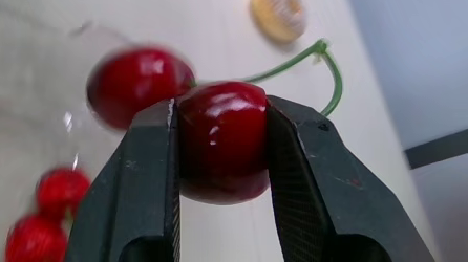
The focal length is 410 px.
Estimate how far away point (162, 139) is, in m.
0.076
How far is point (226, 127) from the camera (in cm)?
8.7
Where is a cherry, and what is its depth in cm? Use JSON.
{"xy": [139, 77], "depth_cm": 10.4}
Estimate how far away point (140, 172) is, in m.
0.067
